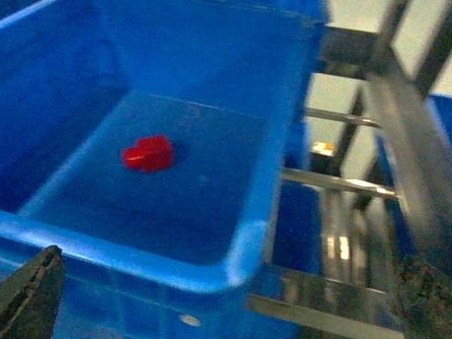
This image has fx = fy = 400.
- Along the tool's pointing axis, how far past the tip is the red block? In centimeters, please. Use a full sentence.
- Projected onto the approach axis, the distance from the fingertips to the red block comes to 35.9 centimeters.
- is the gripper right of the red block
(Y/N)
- Y.
